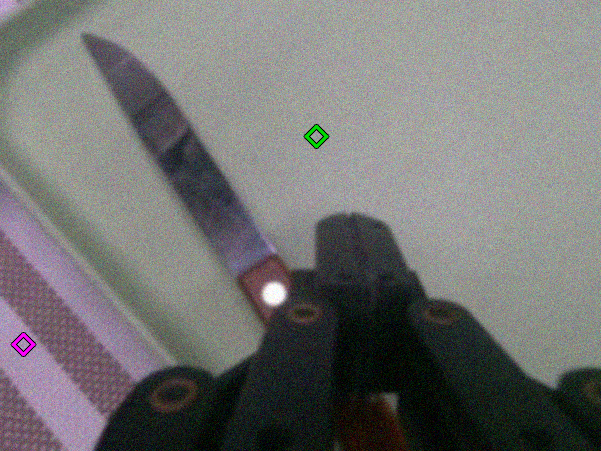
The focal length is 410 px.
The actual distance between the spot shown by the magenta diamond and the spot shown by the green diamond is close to 104 millimetres.
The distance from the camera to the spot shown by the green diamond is 131 millimetres.
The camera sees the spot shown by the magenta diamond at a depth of 113 millimetres.
